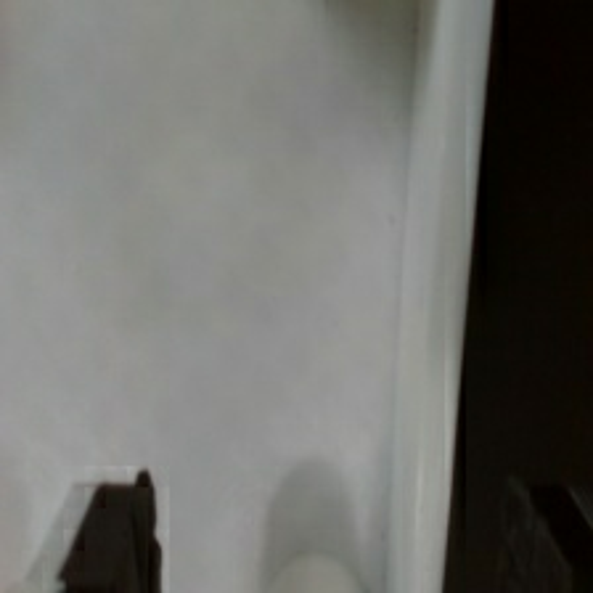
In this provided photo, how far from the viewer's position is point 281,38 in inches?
4.94

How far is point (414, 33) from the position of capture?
0.410 ft

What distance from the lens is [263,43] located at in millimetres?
126

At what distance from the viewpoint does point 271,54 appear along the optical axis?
0.414 feet

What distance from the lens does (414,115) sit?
0.129m

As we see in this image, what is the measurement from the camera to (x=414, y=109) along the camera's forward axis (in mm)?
129

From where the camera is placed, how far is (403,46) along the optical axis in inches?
4.94
